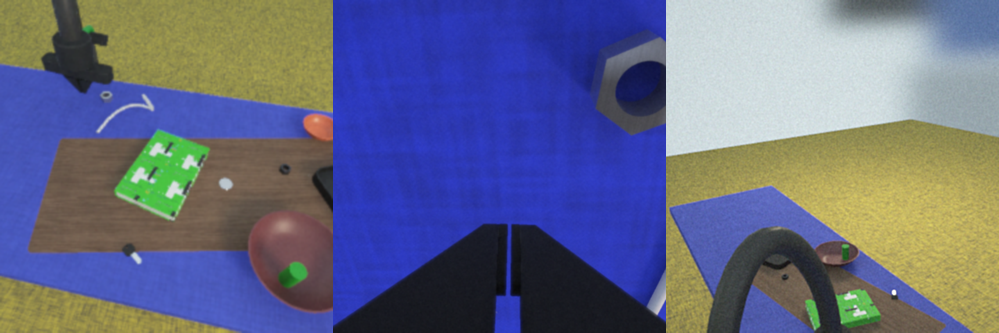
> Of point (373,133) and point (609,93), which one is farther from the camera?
point (373,133)
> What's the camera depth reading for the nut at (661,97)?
0.111 meters
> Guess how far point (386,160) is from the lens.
0.140 meters
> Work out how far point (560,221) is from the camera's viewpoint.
0.148 meters
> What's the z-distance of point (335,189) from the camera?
0.150 meters
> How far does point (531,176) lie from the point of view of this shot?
0.139 meters
